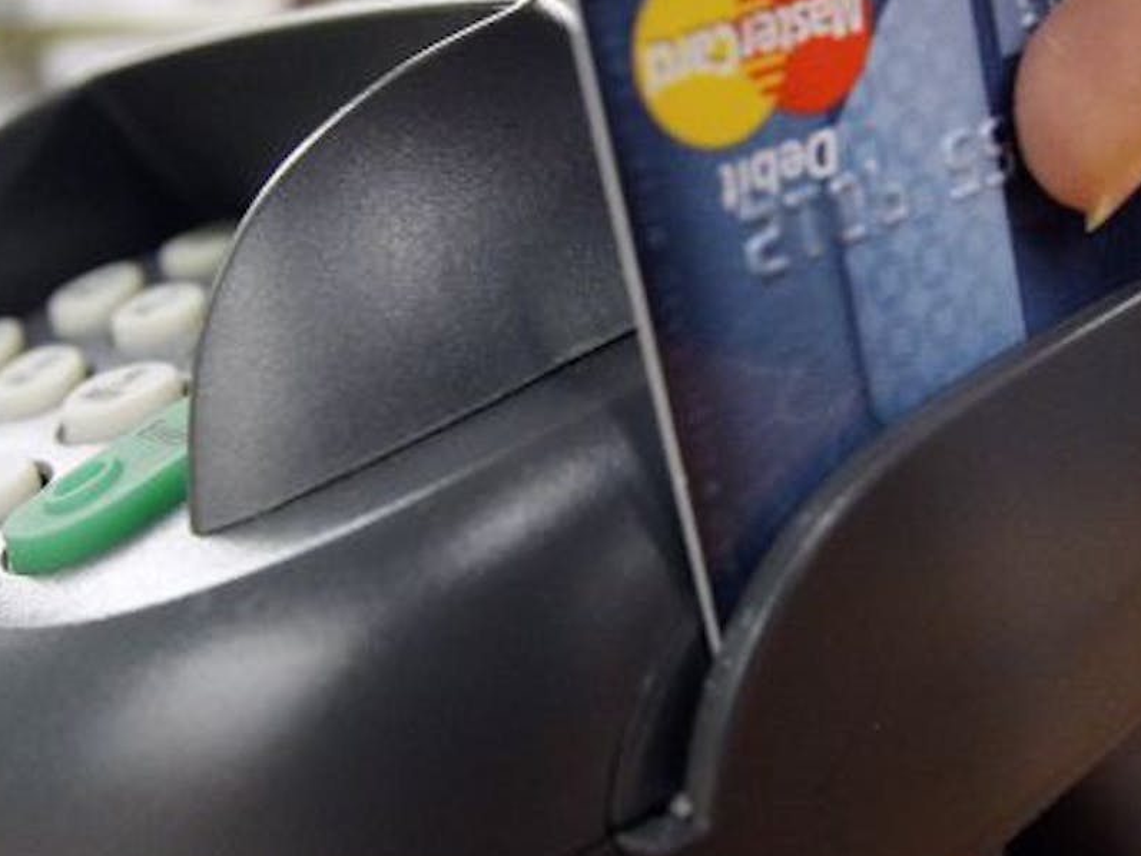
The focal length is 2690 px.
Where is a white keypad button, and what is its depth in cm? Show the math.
Location: (119, 400)
Endpoints: (60, 428), (182, 374)
Span in pixels = sqrt((182 - 60)**2 + (428 - 374)**2) = 133 px
True span ~ 1.1 cm
Distance from the camera = focal length * true span / span in pixels = 2690 * 1.1 / 133 = 22.2 cm
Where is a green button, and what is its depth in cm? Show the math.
Location: (103, 498)
Endpoints: (9, 567), (191, 412)
Span in pixels = sqrt((191 - 9)**2 + (567 - 412)**2) = 239 px
True span ~ 1.7 cm
Distance from the camera = focal length * true span / span in pixels = 2690 * 1.7 / 239 = 19.1 cm
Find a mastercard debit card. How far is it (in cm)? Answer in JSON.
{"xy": [868, 149], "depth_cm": 18.5}
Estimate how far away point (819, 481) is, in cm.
18.5
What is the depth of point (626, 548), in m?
0.183
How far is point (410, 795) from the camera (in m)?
0.175
